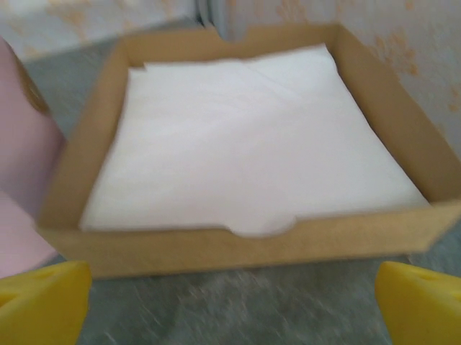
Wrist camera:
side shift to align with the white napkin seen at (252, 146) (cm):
right by 1.4
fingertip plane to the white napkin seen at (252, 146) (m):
0.126
